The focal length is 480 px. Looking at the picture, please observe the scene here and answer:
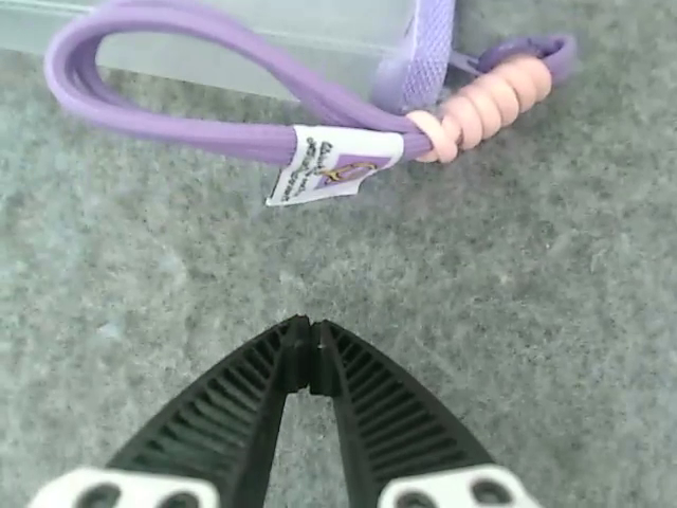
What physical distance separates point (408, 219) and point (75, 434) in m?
0.114

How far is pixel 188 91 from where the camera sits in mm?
149

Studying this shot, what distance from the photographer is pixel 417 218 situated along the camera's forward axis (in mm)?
144

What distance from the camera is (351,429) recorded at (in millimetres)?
91

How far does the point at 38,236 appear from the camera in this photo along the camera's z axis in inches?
5.59

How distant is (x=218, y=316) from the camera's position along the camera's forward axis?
0.140 meters

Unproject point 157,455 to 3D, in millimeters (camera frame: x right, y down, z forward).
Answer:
(-33, 35, 83)

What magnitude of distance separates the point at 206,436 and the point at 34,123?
117mm

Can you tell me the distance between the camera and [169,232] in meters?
0.143

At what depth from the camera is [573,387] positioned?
138 mm

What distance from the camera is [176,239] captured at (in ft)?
0.468

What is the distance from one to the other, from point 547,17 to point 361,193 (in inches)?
3.28

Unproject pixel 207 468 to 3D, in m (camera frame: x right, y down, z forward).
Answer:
(-0.024, 0.036, 0.081)

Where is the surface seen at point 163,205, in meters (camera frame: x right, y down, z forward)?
(-0.056, -0.015, 0.144)

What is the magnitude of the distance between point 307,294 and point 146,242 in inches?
1.98

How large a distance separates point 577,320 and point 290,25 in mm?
125

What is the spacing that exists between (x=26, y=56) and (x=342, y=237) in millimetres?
114

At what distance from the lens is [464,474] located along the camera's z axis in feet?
0.254
